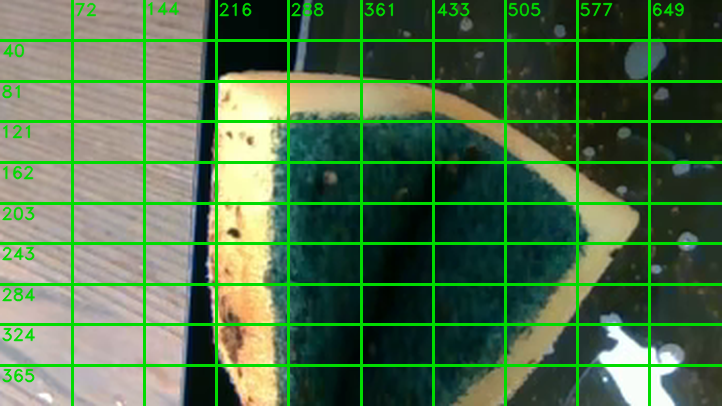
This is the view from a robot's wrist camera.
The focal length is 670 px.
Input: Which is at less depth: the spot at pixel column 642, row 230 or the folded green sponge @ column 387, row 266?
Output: The folded green sponge @ column 387, row 266
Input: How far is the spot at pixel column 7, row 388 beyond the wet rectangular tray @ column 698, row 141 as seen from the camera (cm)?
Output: 19.5 cm
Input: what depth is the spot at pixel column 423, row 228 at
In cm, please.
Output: 7.6 cm
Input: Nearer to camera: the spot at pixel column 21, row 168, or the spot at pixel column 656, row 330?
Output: The spot at pixel column 656, row 330
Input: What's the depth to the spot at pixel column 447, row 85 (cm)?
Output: 19.0 cm
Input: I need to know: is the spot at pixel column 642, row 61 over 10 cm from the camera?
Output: Yes
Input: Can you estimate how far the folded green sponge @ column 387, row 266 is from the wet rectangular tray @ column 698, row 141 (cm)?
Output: 12.4 cm
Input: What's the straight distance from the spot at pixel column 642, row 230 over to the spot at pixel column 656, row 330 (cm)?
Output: 3.0 cm
